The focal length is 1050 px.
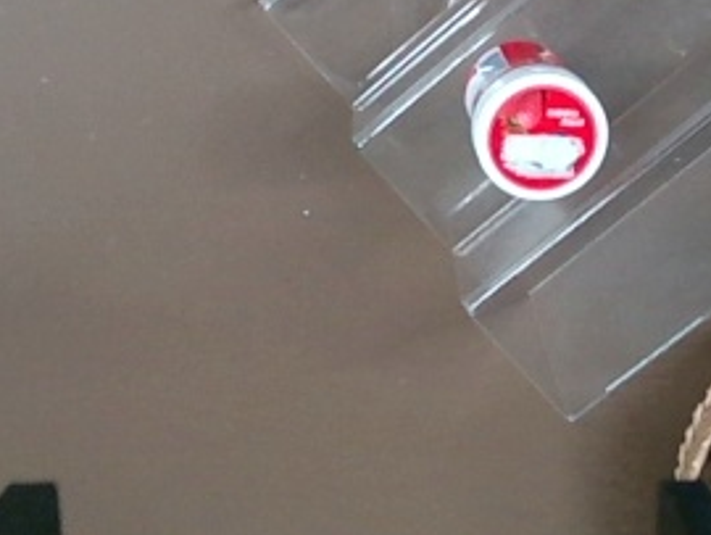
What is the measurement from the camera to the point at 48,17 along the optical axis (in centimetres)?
55.8

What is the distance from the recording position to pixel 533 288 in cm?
57.7

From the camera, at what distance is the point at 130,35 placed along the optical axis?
1.837ft

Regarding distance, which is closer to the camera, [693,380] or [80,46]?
[80,46]

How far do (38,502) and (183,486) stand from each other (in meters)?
0.54

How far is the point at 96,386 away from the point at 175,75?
7.68 inches

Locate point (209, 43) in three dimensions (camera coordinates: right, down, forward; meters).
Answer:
(-0.079, -0.121, 0.560)

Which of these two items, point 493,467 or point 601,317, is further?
point 493,467

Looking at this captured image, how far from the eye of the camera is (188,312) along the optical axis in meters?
0.62

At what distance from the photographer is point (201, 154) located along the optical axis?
58.4 centimetres

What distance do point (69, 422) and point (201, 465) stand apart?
81mm

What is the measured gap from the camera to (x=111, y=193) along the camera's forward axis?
0.59 m

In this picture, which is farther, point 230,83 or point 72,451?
point 72,451

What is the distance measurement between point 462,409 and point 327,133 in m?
0.19

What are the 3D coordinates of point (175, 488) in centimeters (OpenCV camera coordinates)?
(-10.8, 13.2, 66.6)

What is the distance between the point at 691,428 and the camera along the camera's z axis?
61.4cm

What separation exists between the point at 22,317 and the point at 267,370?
0.14m

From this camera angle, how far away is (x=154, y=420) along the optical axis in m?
0.65

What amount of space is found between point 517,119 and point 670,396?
0.32m

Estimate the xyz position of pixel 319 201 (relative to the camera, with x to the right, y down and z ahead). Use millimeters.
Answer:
(-20, -38, 593)

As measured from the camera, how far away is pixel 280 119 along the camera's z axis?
1.886 feet
